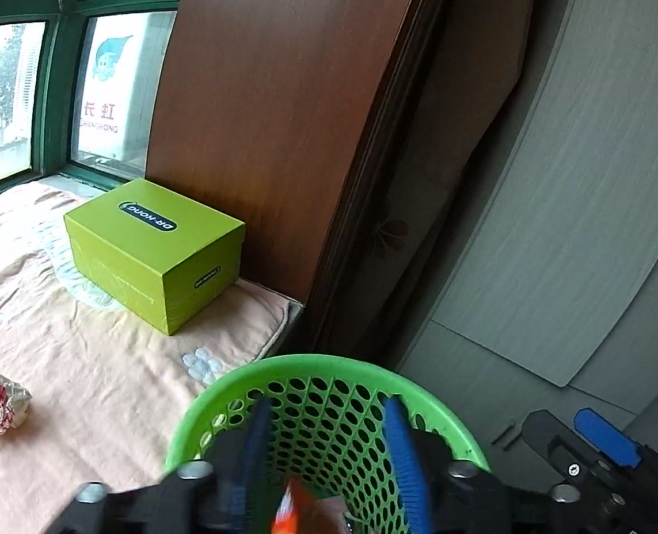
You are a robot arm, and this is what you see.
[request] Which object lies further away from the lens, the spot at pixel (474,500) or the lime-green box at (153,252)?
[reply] the lime-green box at (153,252)
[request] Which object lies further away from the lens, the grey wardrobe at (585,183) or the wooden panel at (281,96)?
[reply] the grey wardrobe
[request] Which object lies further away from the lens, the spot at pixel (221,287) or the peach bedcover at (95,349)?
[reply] the spot at pixel (221,287)
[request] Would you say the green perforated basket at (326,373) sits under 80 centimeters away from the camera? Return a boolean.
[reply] true
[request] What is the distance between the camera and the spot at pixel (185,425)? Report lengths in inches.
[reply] around 9.2 inches
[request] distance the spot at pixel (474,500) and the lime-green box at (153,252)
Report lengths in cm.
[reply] around 35.8 centimeters
